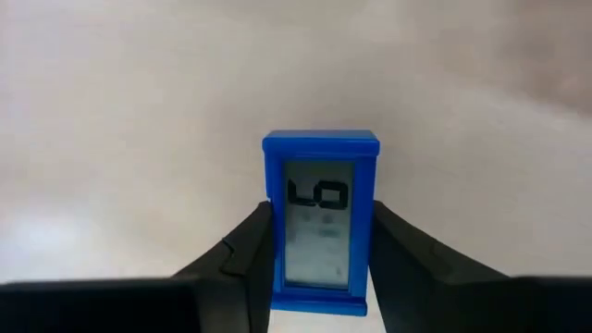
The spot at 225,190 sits 5.3 in from the camera.
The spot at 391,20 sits 4.0 in from the camera.
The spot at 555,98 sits 3.9 in from the camera.
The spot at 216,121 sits 5.0 in from the camera.
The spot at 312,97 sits 4.5 in from the camera.
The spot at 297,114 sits 4.7 in from the camera.
